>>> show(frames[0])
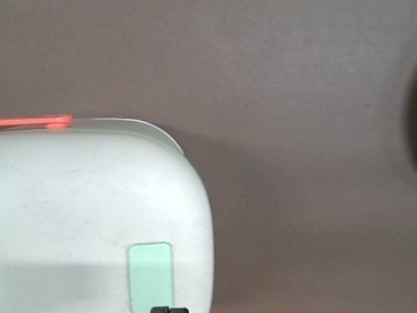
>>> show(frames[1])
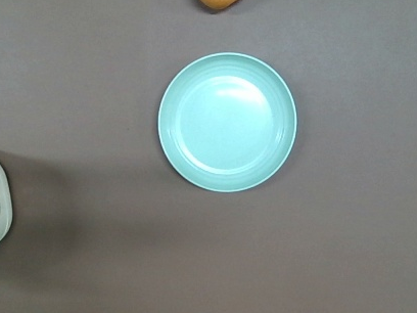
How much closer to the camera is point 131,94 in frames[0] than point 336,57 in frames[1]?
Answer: 199mm.
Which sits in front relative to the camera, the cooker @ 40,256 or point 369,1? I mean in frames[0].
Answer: The cooker @ 40,256.
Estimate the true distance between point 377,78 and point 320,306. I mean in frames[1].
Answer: 364mm.
